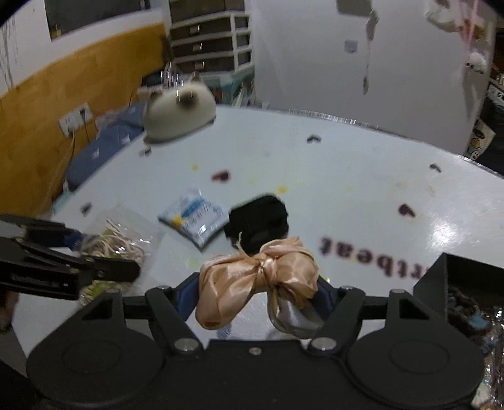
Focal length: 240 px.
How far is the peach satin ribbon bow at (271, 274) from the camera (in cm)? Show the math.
Physical size ≈ 6.1 cm
Edges: (199, 292), (315, 264)
Apparent size = √((315 - 199)² + (292 - 264)²) = 119 px
Depth = focal length · physical size / apparent size = 240 · 6.1 / 119 = 12.3 cm
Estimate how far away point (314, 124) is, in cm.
47.4
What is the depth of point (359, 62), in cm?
78.9
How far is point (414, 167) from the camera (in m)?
0.359
